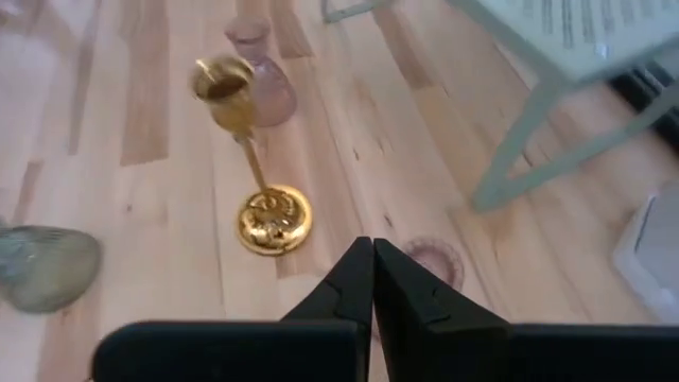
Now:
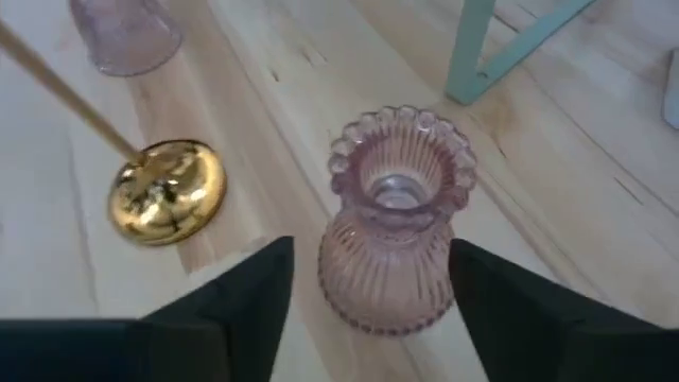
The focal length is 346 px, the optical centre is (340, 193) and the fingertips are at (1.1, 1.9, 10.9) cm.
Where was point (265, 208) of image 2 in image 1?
[334, 249]
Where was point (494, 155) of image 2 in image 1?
[490, 256]
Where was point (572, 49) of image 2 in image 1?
[564, 190]
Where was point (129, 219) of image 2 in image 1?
[252, 233]
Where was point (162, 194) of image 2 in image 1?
[274, 222]
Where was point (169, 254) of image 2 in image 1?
[270, 263]
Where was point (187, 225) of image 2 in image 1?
[284, 246]
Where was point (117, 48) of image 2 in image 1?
[255, 105]
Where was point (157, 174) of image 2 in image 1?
[273, 208]
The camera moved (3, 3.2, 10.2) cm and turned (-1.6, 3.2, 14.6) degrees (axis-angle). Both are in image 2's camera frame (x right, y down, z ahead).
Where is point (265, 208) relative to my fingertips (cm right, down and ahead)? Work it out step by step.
Match in image 1: (334, 249)
Lens distortion: small
Without the rotation = (334, 249) rotated by (1.6, -3.2, -14.6) degrees = (328, 241)
Parallax in x = 328 - 265 = 63 px
Pixels from centre = 328 - 340 = -12 px
Depth = (focal length * move right - pixels from centre * move ahead) / parallax = (346 * 3 - (-12) * 10.2) / 63 = (1038 - (-122.4)) / 63 = 1160.4 / 63 = 18.4 cm
Right of the camera = (x - centre x) * depth / focal length = (265 - 340) * 18.4 / 346 = -4.0 cm
Down from the camera = (y - centre y) * depth / focal length = (208 - 193) * 18.4 / 346 = 0.8 cm
From the fingertips = (right, down, depth) - fingertips = (-4.0, 0.8, 18.4) - (1.1, 1.9, 10.9) = (-5.1, -1.1, 7.5) cm
Between the fingers? no
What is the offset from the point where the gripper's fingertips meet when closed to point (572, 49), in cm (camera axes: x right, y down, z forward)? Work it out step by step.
Match in image 1: (564, 190)
Lens distortion: small
Without the rotation = (564, 190) rotated by (1.6, -3.2, -14.6) degrees = (529, 128)
Parallax in y = 128 - 49 = 79 px
Pixels from centre = 128 - 193 = -65 px
Depth = (focal length * move down - pixels from centre * move ahead) / parallax = (346 * 3.2 - (-65) * 10.2) / 79 = (1107.2 - (-663)) / 79 = 1770.2 / 79 = 22.4 cm
Right of the camera ~ 15.2 cm
Down from the camera ~ -9.5 cm
From the fingertips = (right, down, depth) - fingertips = (15.2, -9.5, 22.4) - (1.1, 1.9, 10.9) = (14.1, -11.4, 11.5) cm
Between the fingers? no
